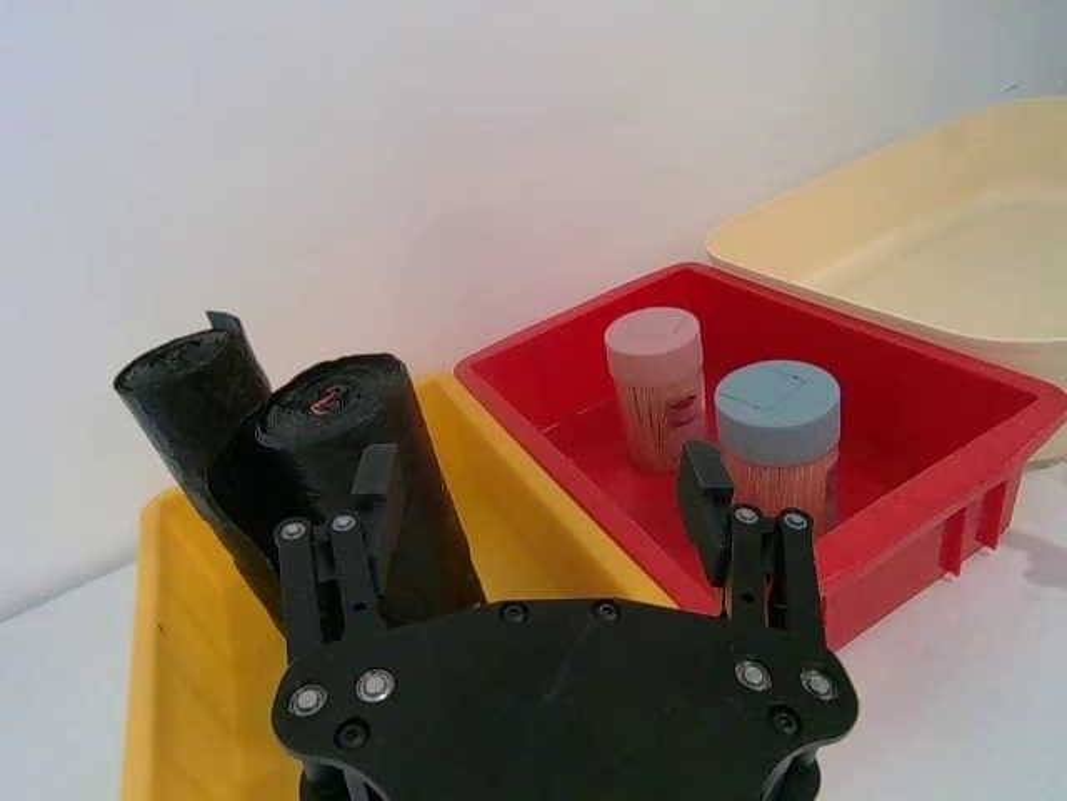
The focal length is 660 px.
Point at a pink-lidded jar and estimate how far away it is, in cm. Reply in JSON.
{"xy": [656, 392], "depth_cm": 32.9}
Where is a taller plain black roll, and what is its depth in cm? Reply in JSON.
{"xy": [184, 401], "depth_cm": 23.8}
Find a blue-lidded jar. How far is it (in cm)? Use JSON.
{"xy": [777, 434], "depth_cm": 25.0}
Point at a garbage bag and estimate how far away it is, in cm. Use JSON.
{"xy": [330, 448], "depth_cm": 17.6}
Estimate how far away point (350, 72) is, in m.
0.376
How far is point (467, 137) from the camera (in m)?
0.423
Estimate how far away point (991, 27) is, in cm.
62.2
